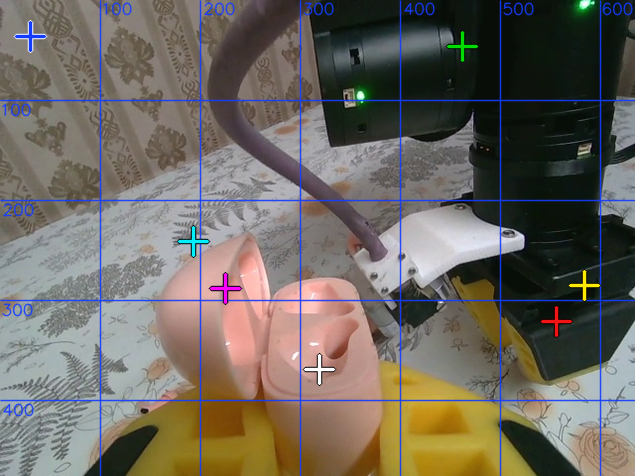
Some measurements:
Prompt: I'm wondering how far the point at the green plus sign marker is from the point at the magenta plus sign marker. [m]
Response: 0.134 m

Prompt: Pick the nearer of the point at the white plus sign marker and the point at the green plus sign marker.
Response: the point at the white plus sign marker

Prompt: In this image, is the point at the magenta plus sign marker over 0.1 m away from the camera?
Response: no

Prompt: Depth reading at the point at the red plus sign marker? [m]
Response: 0.179 m

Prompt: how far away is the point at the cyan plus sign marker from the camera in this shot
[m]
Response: 0.423 m

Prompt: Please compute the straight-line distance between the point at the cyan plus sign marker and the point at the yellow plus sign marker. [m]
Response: 0.363 m

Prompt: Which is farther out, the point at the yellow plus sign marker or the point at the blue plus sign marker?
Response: the point at the blue plus sign marker

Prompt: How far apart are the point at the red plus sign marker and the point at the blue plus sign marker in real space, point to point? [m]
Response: 0.609 m

